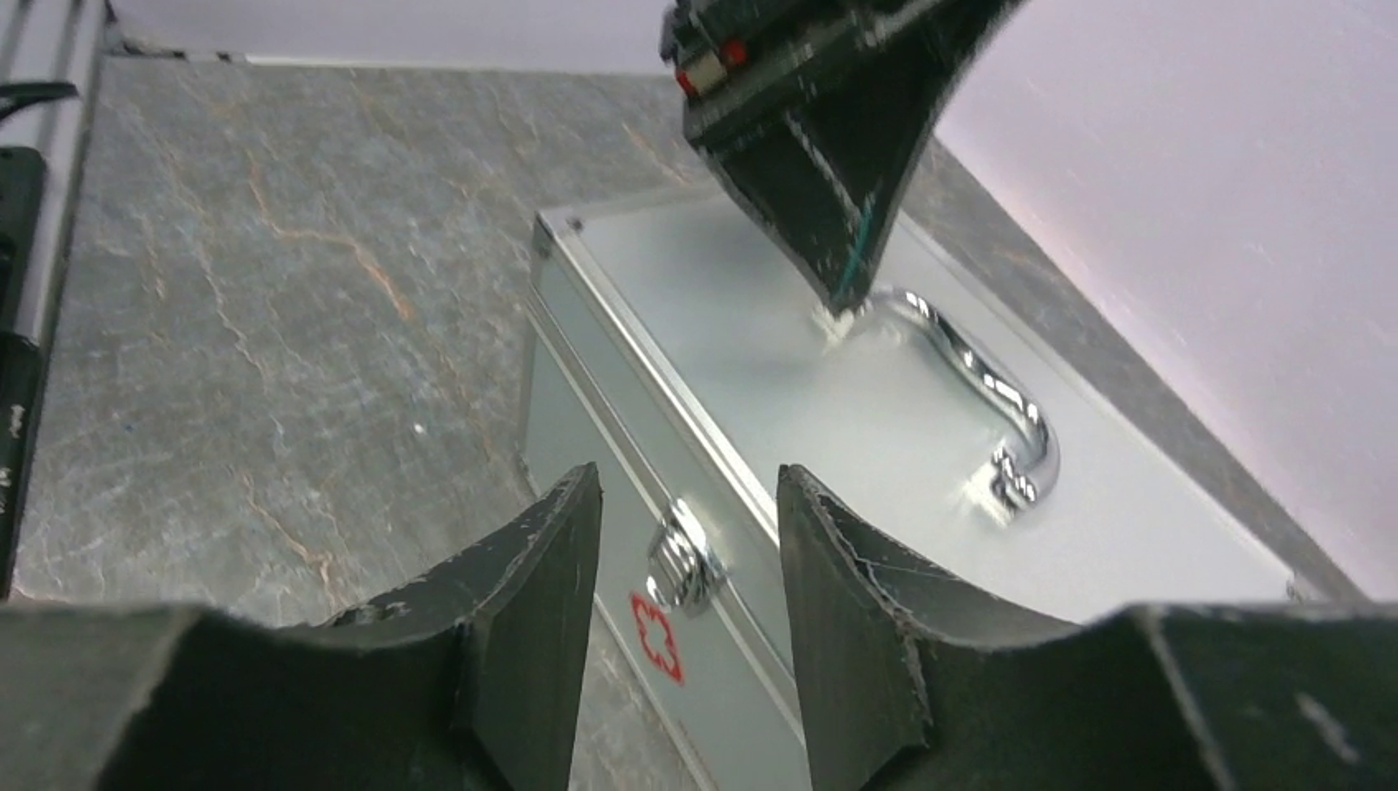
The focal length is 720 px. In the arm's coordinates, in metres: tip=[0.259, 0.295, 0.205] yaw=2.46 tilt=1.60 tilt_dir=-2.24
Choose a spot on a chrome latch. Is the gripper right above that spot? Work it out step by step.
Chrome latch: pixel (686, 572)
Spot straight below the gripper: (572, 740)
Offset right in the image ~ 0.019 m
Offset up in the image ~ 0.019 m
Image right, in the arm's axes = (cos(yaw), sin(yaw)) = (cos(2.46), sin(2.46)) = (-0.777, 0.630)
Image up, in the arm's axes = (-sin(yaw), cos(yaw)) = (-0.630, -0.777)
Move = offset right * image right + offset up * image up = 0.019 * (-0.777, 0.630) + 0.019 * (-0.630, -0.777) = (-0.027, -0.003) m
Target = tip + move = (0.259, 0.295) + (-0.027, -0.003) = (0.232, 0.292) m
Length of the move = sqrt((-0.027)**2 + (-0.003)**2) = 0.027 m
Lined up (within 0.02 m)? 0.027 >= 0.02, so no
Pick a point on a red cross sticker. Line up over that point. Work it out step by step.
Red cross sticker: pixel (661, 641)
Spot straight below the gripper: (572, 740)
Offset right in the image ~ 0.027 m
Offset up in the image ~ 0.026 m
Image right, in the arm's axes = (cos(yaw), sin(yaw)) = (cos(2.46), sin(2.46)) = (-0.777, 0.630)
Image up, in the arm's axes = (-sin(yaw), cos(yaw)) = (-0.630, -0.777)
Move = offset right * image right + offset up * image up = 0.027 * (-0.777, 0.630) + 0.026 * (-0.630, -0.777) = (-0.037, -0.003) m
Target = tip + move = (0.259, 0.295) + (-0.037, -0.003) = (0.222, 0.292) m
Length of the move = sqrt((-0.037)**2 + (-0.003)**2) = 0.037 m
Lined up before the move (within 0.02 m)? 0.037 >= 0.02, so no
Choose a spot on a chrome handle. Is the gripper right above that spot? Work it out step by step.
Chrome handle: pixel (1026, 477)
Spot straight below the gripper: (572, 740)
Offset right in the image ~ 0.114 m
Offset up in the image ~ 0.039 m
Image right, in the arm's axes = (cos(yaw), sin(yaw)) = (cos(2.46), sin(2.46)) = (-0.777, 0.630)
Image up, in the arm's axes = (-sin(yaw), cos(yaw)) = (-0.630, -0.777)
Move = offset right * image right + offset up * image up = 0.114 * (-0.777, 0.630) + 0.039 * (-0.630, -0.777) = (-0.113, 0.042) m
Target = tip + move = (0.259, 0.295) + (-0.113, 0.042) = (0.146, 0.337) m
Length of the move = sqrt((-0.113)**2 + 0.042**2) = 0.121 m
Lined up (within 0.02 m)? 0.121 >= 0.02, so no
